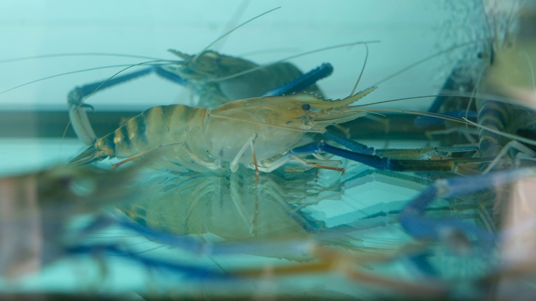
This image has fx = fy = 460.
Operator: Let's figure out how wide the submerged prawn located at x=225, y=131 is. (in centimetres)
Robot: About 4.1 centimetres
Operator: Before I go further, how long is the submerged prawn located at x=225, y=131 (centimetres)?
Robot: About 18.5 centimetres
Operator: Find the depth of the submerged prawn located at x=225, y=131. (in centimetres)
Robot: About 28.2 centimetres
